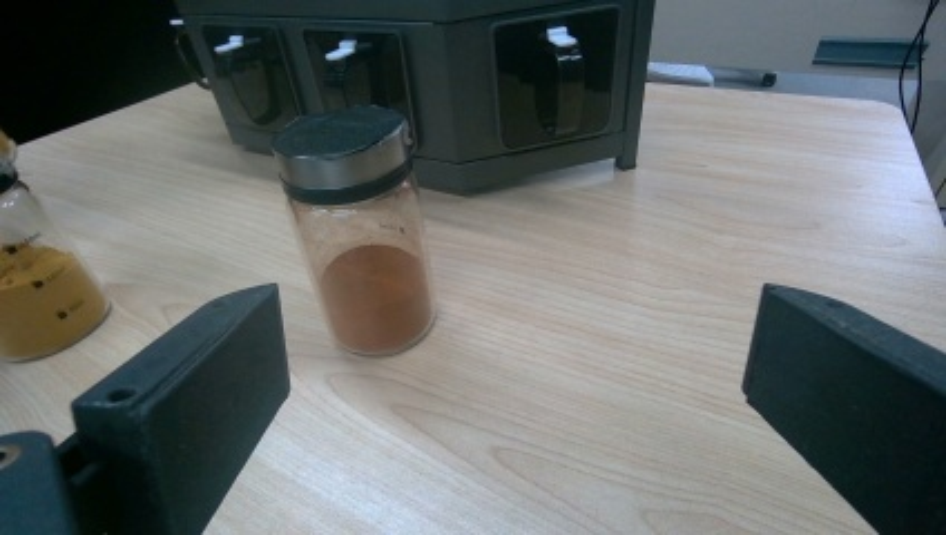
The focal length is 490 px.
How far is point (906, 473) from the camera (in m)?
0.07
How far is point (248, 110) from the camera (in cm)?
40.4
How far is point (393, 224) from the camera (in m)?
0.20
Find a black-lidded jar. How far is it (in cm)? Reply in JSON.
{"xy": [358, 228], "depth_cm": 19.8}
